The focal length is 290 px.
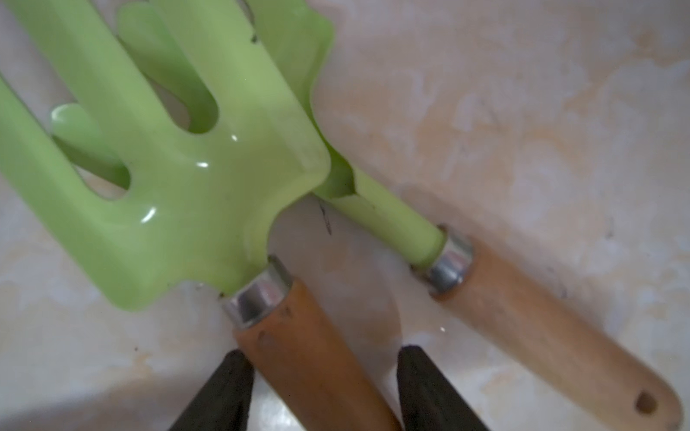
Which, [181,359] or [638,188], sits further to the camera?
[638,188]

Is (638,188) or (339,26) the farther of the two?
(638,188)

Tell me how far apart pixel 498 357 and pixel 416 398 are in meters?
0.048

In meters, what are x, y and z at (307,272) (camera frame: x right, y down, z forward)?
(-0.013, 0.018, 0.099)

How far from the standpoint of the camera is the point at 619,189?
0.376 feet

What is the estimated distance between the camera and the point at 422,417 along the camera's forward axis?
0.079m

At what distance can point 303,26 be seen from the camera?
0.295ft

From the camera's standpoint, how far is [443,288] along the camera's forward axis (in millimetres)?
88

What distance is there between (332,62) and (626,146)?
0.110m

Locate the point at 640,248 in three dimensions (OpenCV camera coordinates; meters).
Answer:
(0.109, 0.011, 0.118)

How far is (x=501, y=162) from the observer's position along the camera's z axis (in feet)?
0.350

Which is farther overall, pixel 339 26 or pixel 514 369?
pixel 514 369

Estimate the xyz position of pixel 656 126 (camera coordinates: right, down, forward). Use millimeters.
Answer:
(112, -31, 115)

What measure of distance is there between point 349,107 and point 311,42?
2.3cm

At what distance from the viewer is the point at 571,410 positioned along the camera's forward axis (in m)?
0.120

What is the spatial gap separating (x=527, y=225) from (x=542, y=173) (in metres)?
0.018

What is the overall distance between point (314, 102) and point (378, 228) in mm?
44

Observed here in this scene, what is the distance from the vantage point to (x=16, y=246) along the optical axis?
0.084 metres

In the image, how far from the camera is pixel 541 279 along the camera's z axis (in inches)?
4.45

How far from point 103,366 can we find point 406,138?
12.4cm

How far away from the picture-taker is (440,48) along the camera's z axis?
100mm
